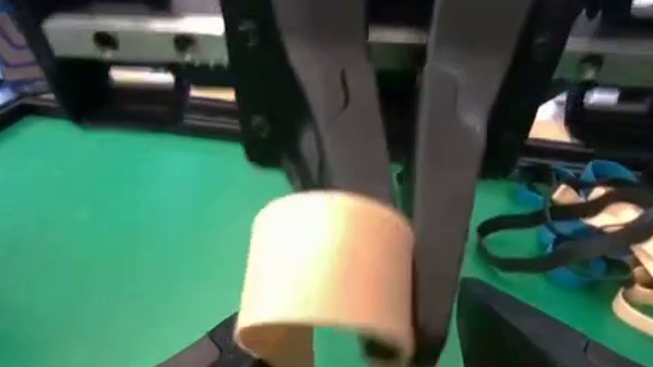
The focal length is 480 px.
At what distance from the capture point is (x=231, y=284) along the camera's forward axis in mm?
354

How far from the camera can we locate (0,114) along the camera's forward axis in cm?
54.9

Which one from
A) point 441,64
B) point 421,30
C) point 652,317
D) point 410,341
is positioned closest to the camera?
point 410,341

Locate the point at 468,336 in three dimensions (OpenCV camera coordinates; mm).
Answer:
(29, 31, 94)

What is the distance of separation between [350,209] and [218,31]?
7.5cm

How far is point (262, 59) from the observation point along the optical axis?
0.106 m

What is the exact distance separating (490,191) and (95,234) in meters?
0.363

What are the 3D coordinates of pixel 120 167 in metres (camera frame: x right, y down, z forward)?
(-0.207, -0.015, 0.488)

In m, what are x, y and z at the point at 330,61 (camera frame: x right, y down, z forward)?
(0.001, -0.022, 0.089)

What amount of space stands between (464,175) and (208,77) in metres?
0.092

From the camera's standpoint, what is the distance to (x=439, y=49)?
3.44 inches

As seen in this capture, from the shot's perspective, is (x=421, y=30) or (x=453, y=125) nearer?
(x=453, y=125)

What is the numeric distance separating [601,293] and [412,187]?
35.5cm

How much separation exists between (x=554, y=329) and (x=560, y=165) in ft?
1.516

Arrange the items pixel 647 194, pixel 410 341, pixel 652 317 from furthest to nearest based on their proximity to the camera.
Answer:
1. pixel 647 194
2. pixel 652 317
3. pixel 410 341

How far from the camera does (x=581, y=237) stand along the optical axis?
357mm

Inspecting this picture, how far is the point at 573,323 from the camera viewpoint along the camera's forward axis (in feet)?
1.083

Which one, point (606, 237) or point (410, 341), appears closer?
point (410, 341)

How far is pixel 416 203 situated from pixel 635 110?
0.103 metres

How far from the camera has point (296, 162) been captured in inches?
4.64

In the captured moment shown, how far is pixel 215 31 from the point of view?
11.8 centimetres

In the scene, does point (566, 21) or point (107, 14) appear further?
point (107, 14)

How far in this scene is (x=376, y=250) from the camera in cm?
6.1
